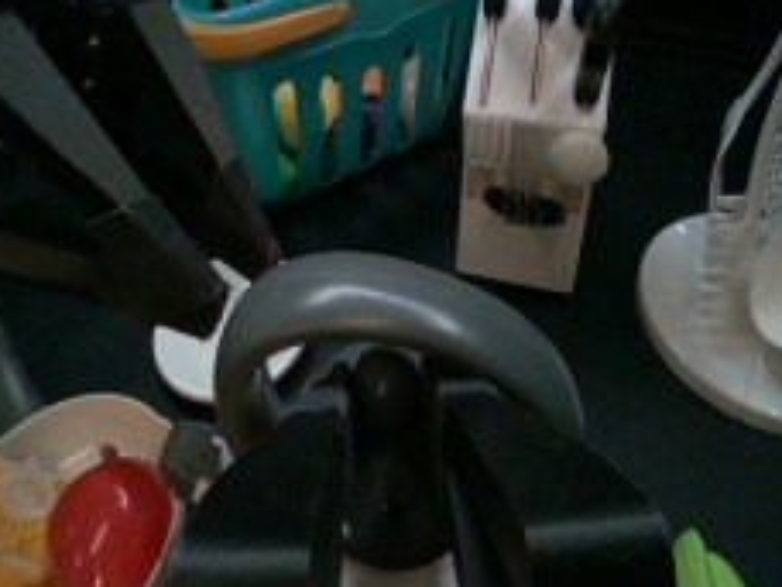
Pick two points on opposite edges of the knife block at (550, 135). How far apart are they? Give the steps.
Actual span: about 6.9 cm
Opposite edges: (466, 131), (603, 138)
Span in the image = sqrt((603 - 466)^2 + (138 - 131)^2) = 137 px
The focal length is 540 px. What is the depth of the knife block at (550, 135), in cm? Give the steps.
Distance from the camera = focal length * actual span / span in the image = 540 * 6.9 / 137 = 27.2 cm
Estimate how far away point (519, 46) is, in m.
0.287
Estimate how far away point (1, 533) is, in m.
0.253
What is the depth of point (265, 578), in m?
0.071
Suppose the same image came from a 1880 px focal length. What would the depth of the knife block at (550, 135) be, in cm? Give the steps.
Distance from the camera = focal length * actual span / span in the image = 1880 * 6.9 / 137 = 94.7 cm
